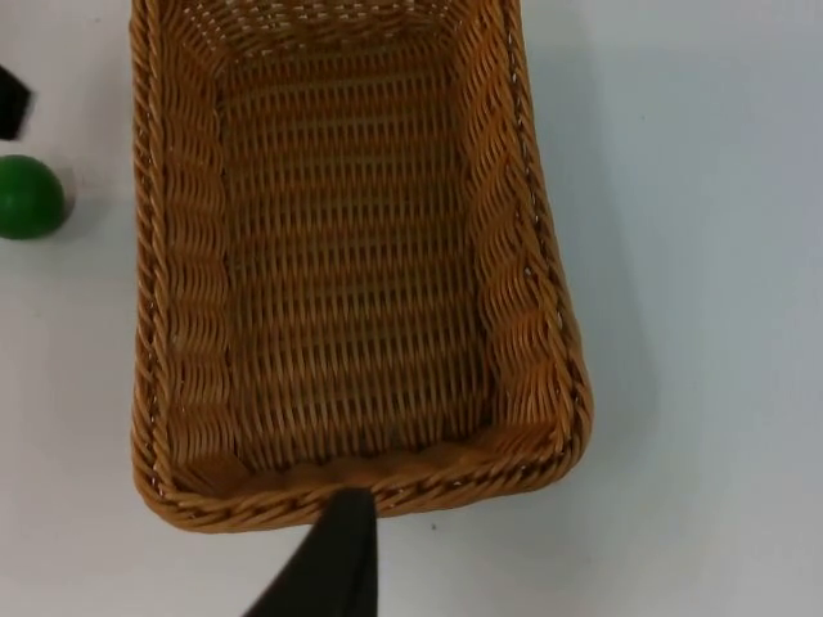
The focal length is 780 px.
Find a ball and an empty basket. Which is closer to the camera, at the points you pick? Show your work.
Ball: pixel (28, 196), depth ≈ 40.2 cm
Empty basket: pixel (160, 321), depth ≈ 34.2 cm
Comparison: 34.2 < 40.2
Answer: empty basket
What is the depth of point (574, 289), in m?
0.42
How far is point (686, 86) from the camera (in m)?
0.46
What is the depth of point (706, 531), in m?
0.38
